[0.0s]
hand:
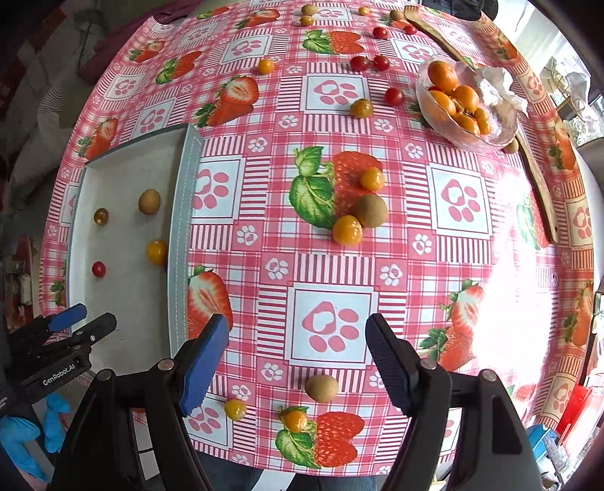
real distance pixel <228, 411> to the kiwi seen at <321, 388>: 9.4 cm
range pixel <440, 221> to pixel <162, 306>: 28.7 cm
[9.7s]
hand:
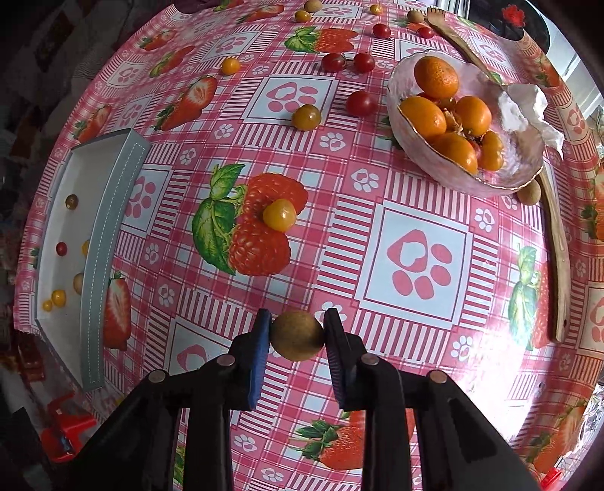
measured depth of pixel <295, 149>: 16.5 cm
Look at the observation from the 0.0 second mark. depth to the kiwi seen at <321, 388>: 16.5 cm
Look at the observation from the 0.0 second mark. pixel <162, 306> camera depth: 20.8 cm
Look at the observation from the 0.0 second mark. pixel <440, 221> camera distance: 18.5 cm
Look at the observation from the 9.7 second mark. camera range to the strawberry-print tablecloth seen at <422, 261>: 13.7 cm
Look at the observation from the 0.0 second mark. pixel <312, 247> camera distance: 19.8 cm
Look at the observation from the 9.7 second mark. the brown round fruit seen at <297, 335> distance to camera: 10.7 cm
